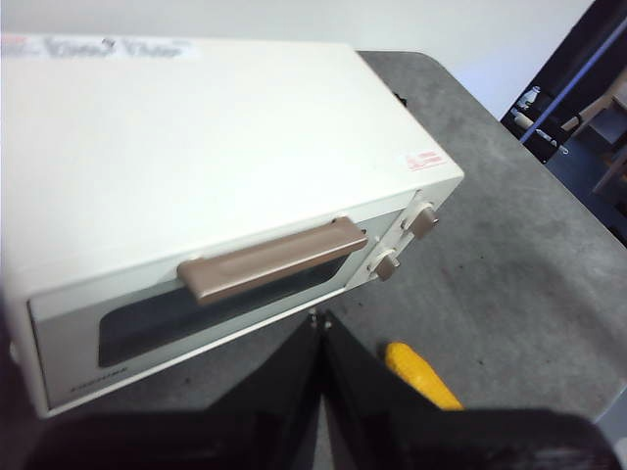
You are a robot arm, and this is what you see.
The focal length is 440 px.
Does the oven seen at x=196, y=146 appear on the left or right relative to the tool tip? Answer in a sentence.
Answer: Horizontally, the oven seen at x=196, y=146 is offset from the gripper to the left.
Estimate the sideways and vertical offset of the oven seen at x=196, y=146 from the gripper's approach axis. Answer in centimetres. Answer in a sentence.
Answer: In gripper coordinates, pointing the fingers straight at the oven seen at x=196, y=146 calls for a shift of 8.7 centimetres to the left and 2.1 centimetres up.
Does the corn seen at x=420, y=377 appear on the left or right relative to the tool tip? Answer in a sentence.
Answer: Horizontally, the corn seen at x=420, y=377 is offset from the gripper to the right.
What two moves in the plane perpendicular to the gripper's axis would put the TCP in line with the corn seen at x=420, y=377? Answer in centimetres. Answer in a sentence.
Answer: The in-plane displacement from the gripper axis to the corn seen at x=420, y=377 amounts to 10.2 centimetres to the right and 22.9 centimetres down.
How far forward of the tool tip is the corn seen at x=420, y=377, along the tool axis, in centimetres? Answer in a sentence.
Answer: The corn seen at x=420, y=377 lies ahead of the gripper tips, along the gripper axis, by 27.6 centimetres.
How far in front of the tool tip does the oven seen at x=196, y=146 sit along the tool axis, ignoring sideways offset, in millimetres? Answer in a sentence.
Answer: The remaining forward travel before the fingers are even with the oven seen at x=196, y=146 is 205 millimetres.
